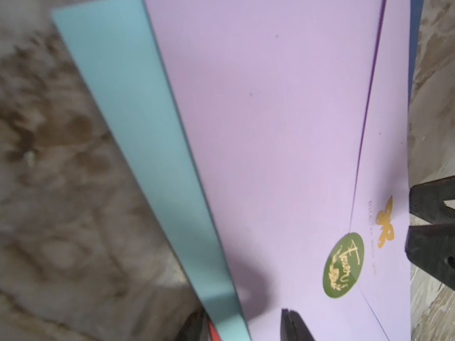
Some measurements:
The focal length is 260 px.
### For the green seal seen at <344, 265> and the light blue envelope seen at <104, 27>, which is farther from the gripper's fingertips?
light blue envelope

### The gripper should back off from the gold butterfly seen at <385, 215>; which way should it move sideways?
left

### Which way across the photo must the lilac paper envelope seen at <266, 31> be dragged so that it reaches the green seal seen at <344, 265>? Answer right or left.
right

